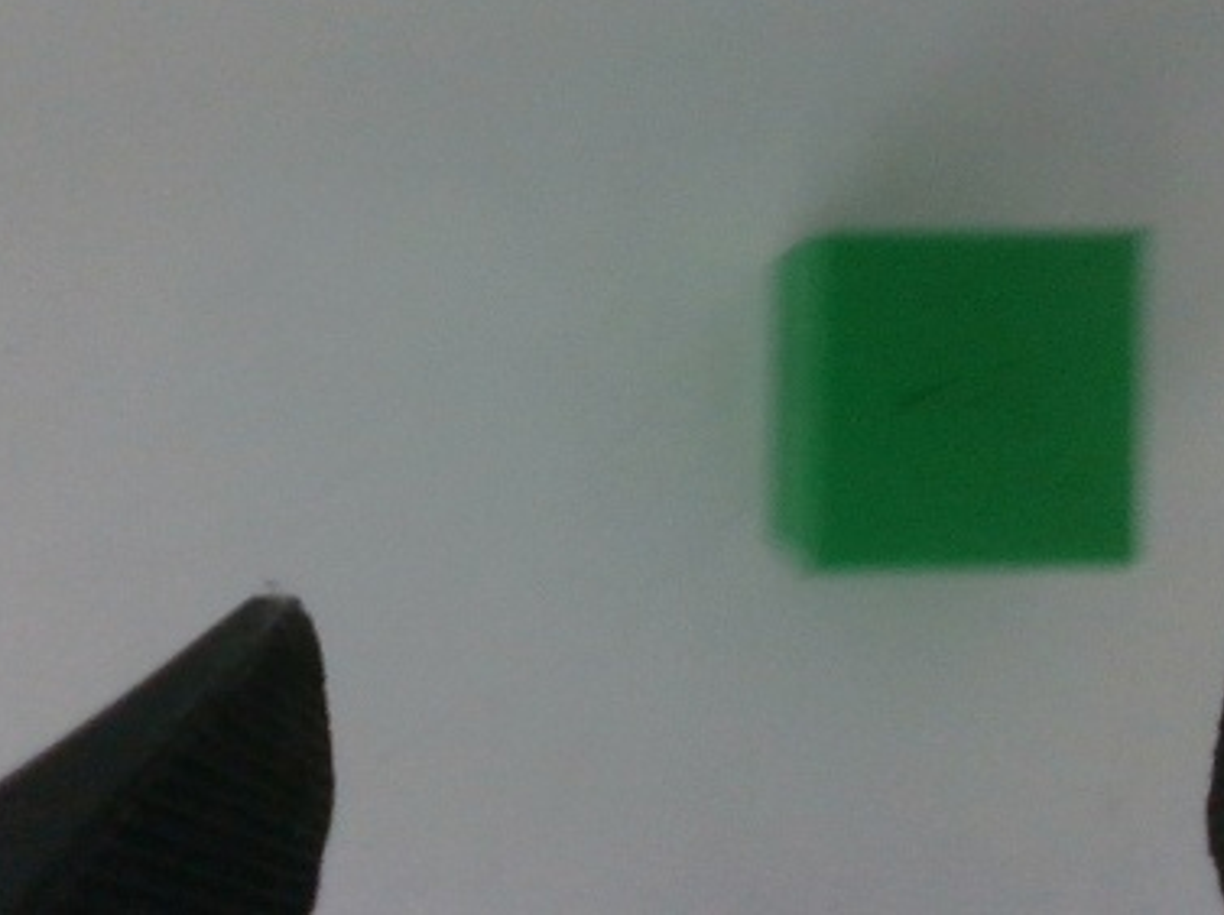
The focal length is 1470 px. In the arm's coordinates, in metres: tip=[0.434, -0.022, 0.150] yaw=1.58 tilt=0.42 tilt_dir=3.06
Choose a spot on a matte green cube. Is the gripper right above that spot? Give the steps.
Matte green cube: pixel (952, 332)
Going straight down, the gripper lands at: (693, 556)
Offset right in the image ≈ 0.035 m
Offset up in the image ≈ 0.038 m
Image right, in the arm's axes = (cos(yaw), sin(yaw)) = (cos(1.58), sin(1.58)) = (-0.009, 1.000)
Image up, in the arm's axes = (-sin(yaw), cos(yaw)) = (-1.000, -0.009)
Move = offset right * image right + offset up * image up = 0.035 * (-0.009, 1.000) + 0.038 * (-1.000, -0.009) = (-0.038, 0.035) m
Goal = tip + move = (0.434, -0.022) + (-0.038, 0.035) = (0.396, 0.013) m
Length of the move = sqrt((-0.038)^2 + 0.035^2) = 0.052 m
Lined up (within 0.02 m)? 0.052 >= 0.02, so no
